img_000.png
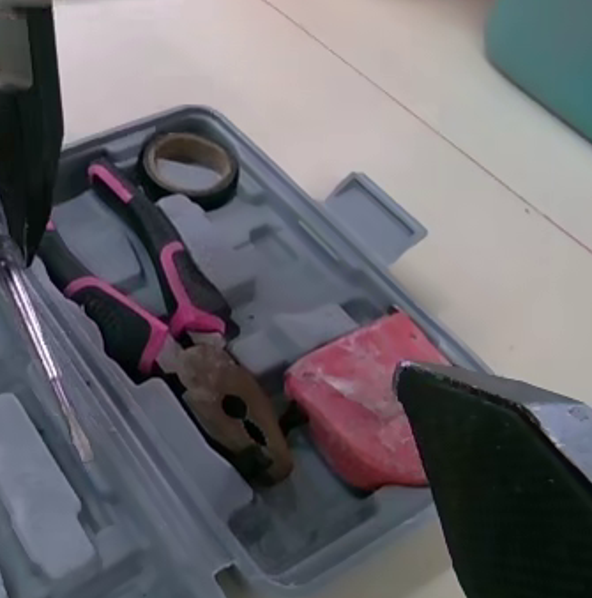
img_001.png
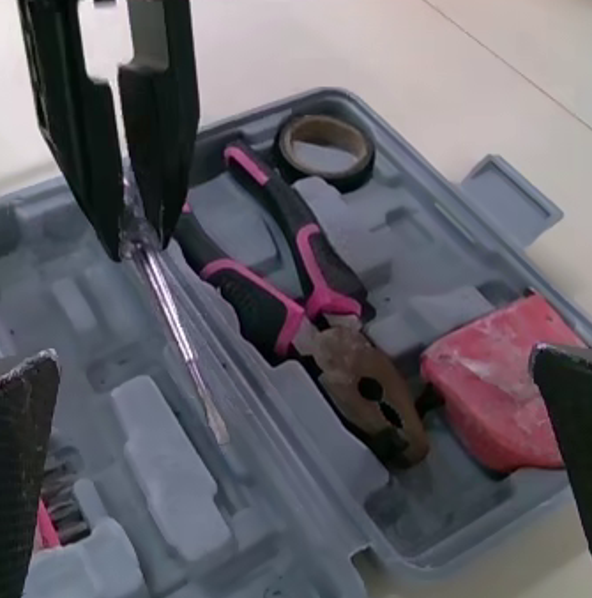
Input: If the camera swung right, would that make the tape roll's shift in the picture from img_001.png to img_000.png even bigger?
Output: yes
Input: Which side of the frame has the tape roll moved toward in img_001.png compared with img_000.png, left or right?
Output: right
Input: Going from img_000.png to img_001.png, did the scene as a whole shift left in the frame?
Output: no
